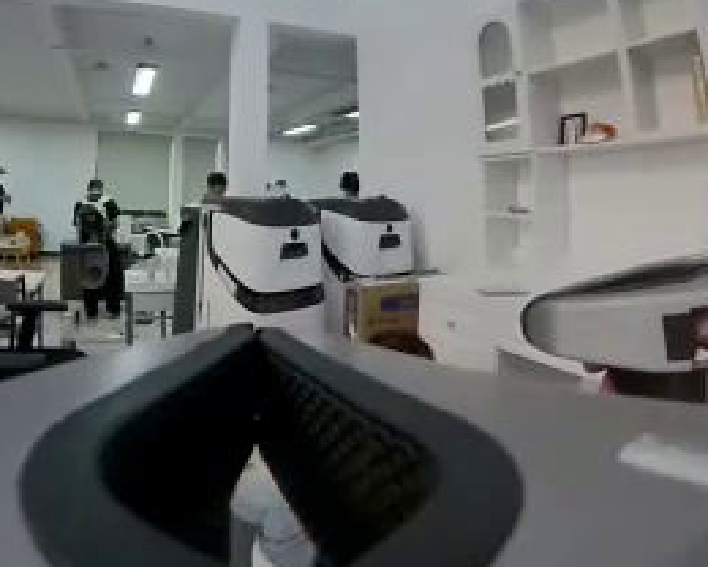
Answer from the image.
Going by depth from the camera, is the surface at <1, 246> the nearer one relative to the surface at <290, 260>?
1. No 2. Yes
1
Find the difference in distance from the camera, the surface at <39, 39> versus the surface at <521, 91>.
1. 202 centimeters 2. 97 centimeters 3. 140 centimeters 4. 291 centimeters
2
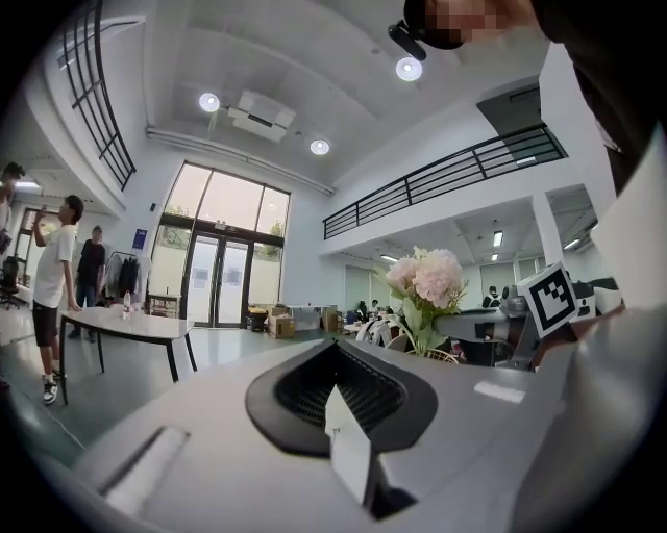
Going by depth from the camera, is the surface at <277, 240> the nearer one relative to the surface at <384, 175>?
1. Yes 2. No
2
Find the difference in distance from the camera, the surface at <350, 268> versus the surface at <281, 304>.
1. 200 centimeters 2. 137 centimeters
1
